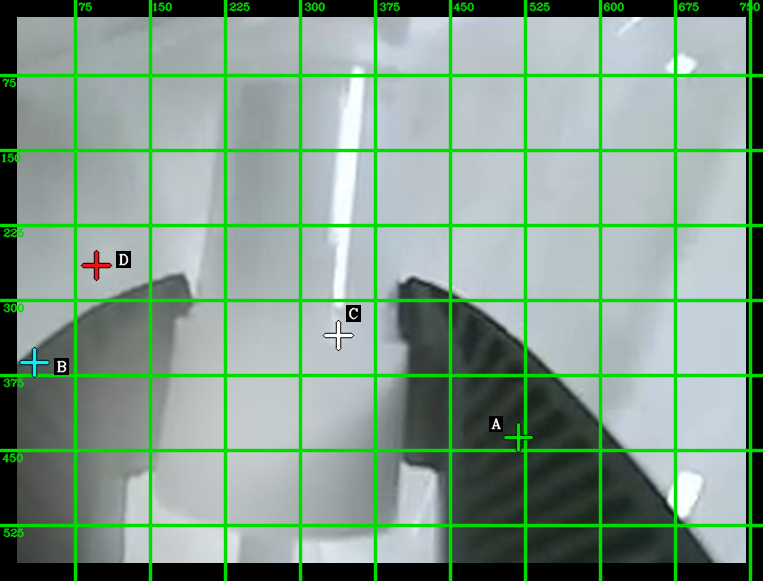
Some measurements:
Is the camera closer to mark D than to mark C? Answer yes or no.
No

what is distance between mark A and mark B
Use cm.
About 4.8 centimetres

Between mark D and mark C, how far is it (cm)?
About 4.9 centimetres

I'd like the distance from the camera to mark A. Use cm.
About 11.2 centimetres

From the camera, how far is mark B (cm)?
About 11.9 centimetres

